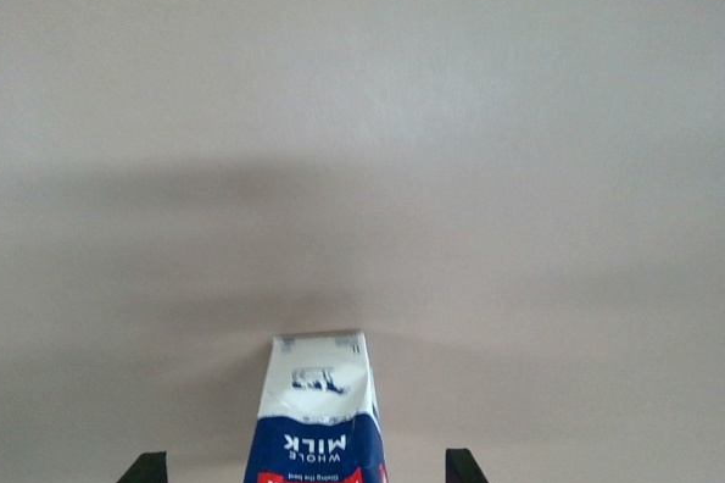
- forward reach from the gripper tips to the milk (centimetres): 8.7
